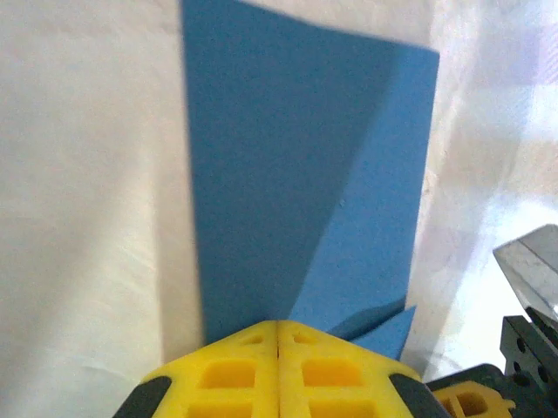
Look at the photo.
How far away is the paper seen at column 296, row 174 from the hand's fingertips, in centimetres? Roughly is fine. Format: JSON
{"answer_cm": 4}
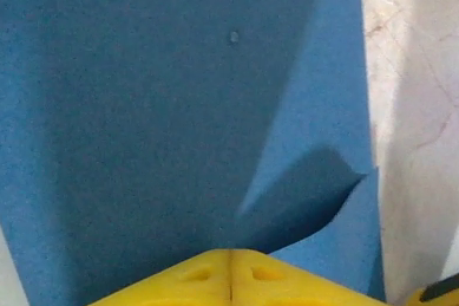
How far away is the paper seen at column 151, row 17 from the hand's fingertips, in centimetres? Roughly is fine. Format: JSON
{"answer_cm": 5}
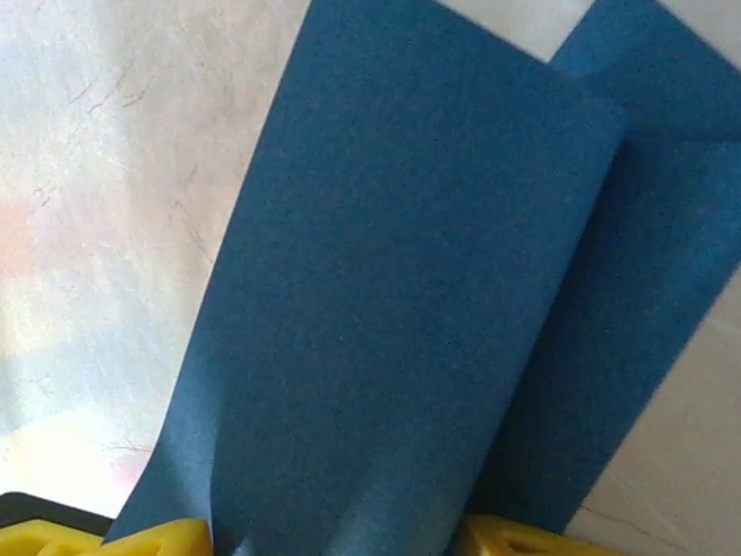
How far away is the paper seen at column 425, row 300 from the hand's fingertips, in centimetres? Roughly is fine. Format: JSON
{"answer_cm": 4}
